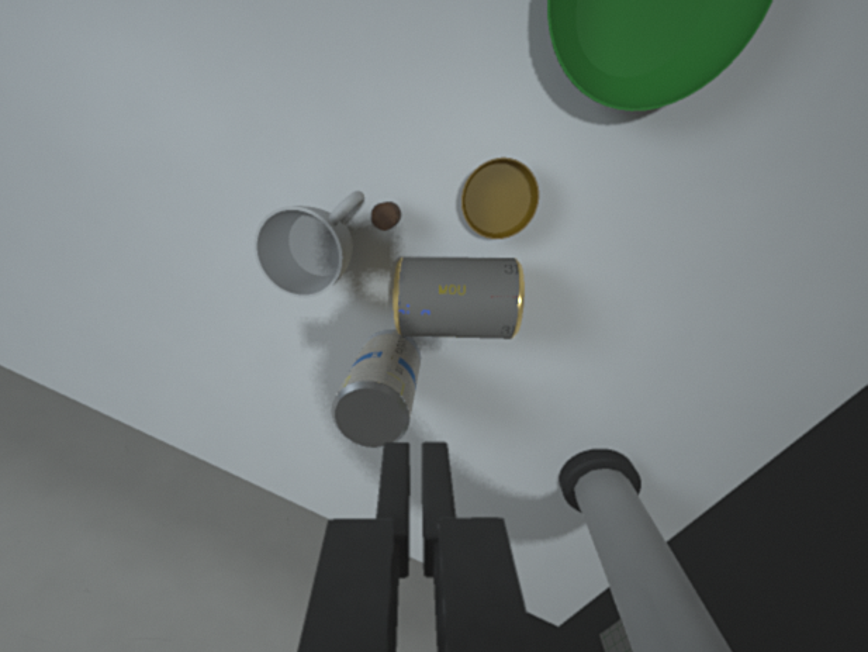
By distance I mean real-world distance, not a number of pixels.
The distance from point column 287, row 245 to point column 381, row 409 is 7.6 in.
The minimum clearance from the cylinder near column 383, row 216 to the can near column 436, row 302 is 1.0 in.
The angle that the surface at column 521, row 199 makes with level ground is 0 degrees.
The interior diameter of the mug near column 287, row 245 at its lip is 2.8 in.
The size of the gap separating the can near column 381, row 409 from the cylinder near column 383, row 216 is 4.2 in.
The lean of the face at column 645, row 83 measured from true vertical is 53 degrees.
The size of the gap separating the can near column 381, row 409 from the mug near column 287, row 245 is 2.7 in.
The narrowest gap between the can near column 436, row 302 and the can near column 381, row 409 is 0.5 in.
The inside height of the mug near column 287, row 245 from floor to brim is 2.1 in.
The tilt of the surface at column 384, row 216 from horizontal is 0 degrees.
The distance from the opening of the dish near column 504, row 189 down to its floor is 0.7 in.
